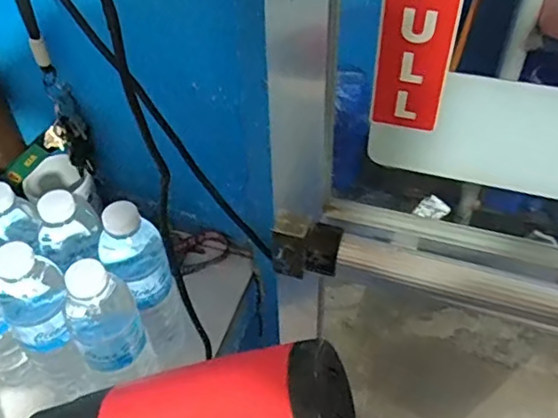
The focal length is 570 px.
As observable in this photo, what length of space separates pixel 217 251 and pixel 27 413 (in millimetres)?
270

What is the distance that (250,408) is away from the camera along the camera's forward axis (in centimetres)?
32.3

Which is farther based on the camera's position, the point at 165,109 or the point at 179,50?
the point at 165,109

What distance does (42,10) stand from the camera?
0.549 meters

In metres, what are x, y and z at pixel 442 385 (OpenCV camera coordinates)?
(0.424, 0.460, 1.552)

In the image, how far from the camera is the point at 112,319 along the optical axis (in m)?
0.484

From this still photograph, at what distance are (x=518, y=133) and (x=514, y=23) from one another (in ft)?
3.209

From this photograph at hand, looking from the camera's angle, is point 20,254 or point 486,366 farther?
point 486,366

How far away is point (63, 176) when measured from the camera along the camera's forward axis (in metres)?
0.714

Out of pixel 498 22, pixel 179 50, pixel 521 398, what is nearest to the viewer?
pixel 179 50

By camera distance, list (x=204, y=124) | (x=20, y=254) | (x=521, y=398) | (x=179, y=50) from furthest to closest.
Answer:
1. (x=521, y=398)
2. (x=204, y=124)
3. (x=179, y=50)
4. (x=20, y=254)

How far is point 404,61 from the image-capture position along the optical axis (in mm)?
408

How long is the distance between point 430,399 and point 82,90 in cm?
129.7

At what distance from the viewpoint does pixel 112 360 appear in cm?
48.6

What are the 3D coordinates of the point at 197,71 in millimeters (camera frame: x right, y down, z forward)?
(-79, -133, 543)

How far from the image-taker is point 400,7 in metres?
0.381

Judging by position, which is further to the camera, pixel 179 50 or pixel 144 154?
pixel 144 154

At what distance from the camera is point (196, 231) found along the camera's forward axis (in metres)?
0.725

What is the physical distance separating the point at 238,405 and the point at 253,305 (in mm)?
380

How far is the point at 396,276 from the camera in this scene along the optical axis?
0.481m

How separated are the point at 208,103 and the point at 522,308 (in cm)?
33.6

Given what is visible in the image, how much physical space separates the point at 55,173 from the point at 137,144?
132 mm

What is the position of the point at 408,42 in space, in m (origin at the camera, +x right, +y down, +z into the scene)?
(0.089, -0.115, 0.395)
